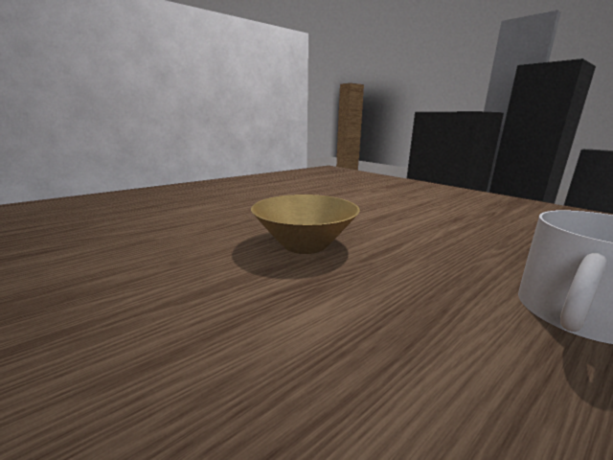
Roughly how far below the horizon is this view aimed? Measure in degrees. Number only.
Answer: 20
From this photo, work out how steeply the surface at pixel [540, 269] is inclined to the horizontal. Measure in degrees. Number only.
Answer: 90
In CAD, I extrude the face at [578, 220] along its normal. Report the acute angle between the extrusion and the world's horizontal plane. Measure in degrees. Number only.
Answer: 0
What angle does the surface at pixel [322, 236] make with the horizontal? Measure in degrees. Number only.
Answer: 52
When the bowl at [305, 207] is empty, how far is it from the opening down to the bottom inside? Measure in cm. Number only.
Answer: 3.5
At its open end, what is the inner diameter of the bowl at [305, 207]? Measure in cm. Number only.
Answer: 10.4
